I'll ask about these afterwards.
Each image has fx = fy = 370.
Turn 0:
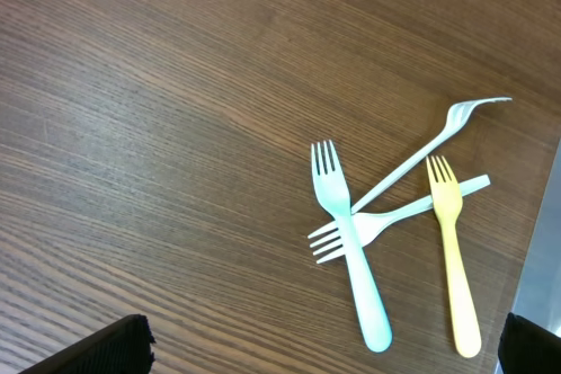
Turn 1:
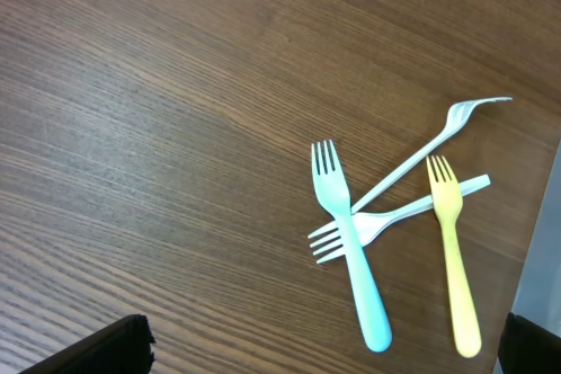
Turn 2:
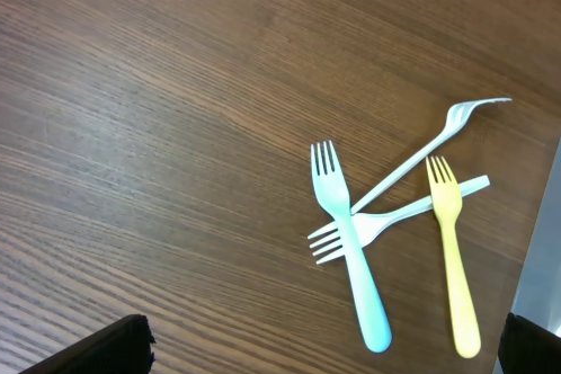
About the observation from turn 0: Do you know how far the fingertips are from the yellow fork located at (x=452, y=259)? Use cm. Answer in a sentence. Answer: From the fingertips, the distance to the yellow fork located at (x=452, y=259) comes to 21.6 cm.
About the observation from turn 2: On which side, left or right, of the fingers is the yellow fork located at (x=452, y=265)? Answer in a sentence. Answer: The lateral correction needed for the yellow fork located at (x=452, y=265) is to the right.
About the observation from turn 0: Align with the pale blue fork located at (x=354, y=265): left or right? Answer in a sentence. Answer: The lateral correction needed for the pale blue fork located at (x=354, y=265) is to the right.
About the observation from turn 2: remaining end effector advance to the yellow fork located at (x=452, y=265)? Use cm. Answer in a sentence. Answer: The approach-axis offset between the TCP and the yellow fork located at (x=452, y=265) is 16.6 cm.
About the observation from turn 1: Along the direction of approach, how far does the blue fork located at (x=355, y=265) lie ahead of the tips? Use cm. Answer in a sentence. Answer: The forward distance from the fingertips along the gripper's axis to the blue fork located at (x=355, y=265) is 14.8 cm.
